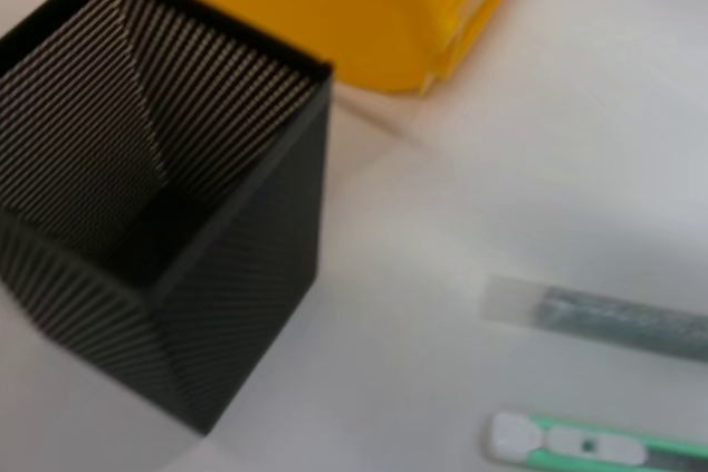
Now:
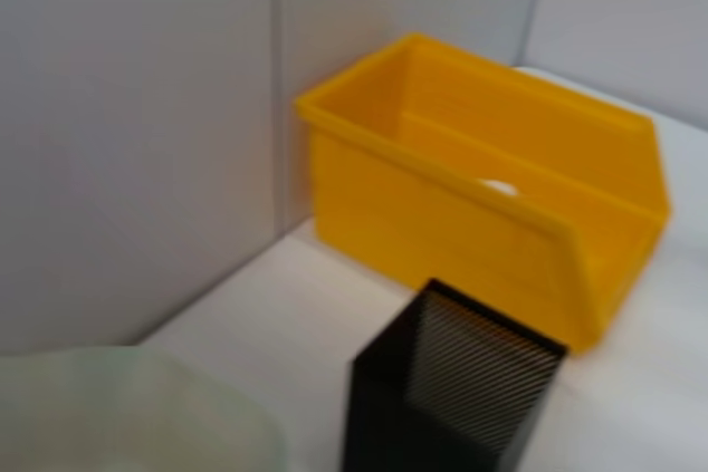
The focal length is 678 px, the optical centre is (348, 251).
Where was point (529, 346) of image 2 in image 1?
[274, 72]
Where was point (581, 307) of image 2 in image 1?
[411, 10]
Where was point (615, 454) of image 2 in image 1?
[463, 230]
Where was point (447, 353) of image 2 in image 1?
[172, 96]
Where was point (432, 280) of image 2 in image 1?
out of view
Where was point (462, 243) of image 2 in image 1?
out of view
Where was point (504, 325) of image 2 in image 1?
[229, 35]
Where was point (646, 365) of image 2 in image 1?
[523, 101]
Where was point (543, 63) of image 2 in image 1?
out of view
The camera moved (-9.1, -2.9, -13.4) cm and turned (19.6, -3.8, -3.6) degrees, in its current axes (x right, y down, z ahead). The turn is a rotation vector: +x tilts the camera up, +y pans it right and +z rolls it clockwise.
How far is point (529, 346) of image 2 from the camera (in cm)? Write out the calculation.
Same point in image 1: (274, 72)
Lens distortion: small
Without the rotation = (274, 72) rotated by (-19.6, 3.8, 3.6) degrees = (325, 306)
Disparity in x = 325 - 529 = -204 px
Pixels from centre = 325 - 348 = -23 px
Depth = (focal length · move right - pixels from centre · move ahead) / disparity = (678 · (-9.1) - (-23) · (-13.4)) / (-204) = (-6169.8 - 308.2) / (-204) = -6478 / (-204) = 31.8 cm
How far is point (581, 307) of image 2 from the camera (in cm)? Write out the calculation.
Same point in image 1: (411, 10)
Lens distortion: small
Without the rotation = (411, 10) rotated by (-19.6, 3.8, 3.6) degrees = (459, 256)
Disparity in x = 459 - 581 = -122 px
Pixels from centre = 459 - 348 = 111 px
Depth = (focal length · move right - pixels from centre · move ahead) / disparity = (678 · (-9.1) - 111 · (-13.4)) / (-122) = (-6169.8 - (-1487.4)) / (-122) = -4682.4 / (-122) = 38.4 cm
